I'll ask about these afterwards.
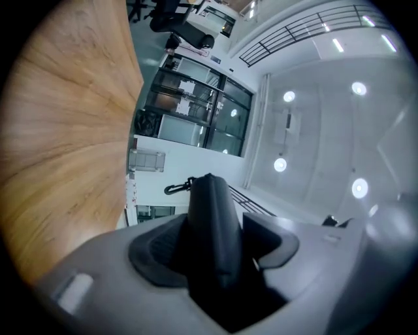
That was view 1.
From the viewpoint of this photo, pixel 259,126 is three hundred eighty-two centimetres away.
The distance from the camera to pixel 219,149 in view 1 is three hundred eighty-nine centimetres.
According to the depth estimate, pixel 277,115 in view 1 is three hundred thirty-six centimetres from the camera.
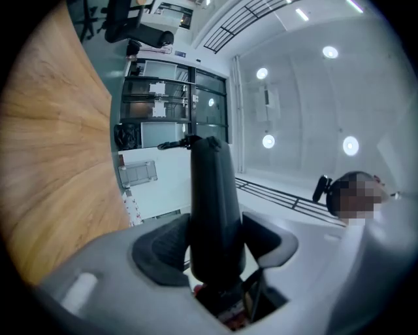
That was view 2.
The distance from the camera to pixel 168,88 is two hundred sixty-three centimetres.
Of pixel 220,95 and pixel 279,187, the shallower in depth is pixel 279,187.
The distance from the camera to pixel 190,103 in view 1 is two hundred ninety-six centimetres.
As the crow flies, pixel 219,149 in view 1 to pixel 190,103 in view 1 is two hundred centimetres.
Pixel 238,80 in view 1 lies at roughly three hundred thirteen centimetres from the camera.
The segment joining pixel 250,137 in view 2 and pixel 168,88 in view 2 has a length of three hundred sixty-eight centimetres.
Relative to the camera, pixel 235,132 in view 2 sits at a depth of four hundred nine centimetres.
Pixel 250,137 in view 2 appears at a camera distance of three hundred ninety-nine centimetres.
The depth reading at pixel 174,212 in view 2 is three hundred forty-two centimetres.
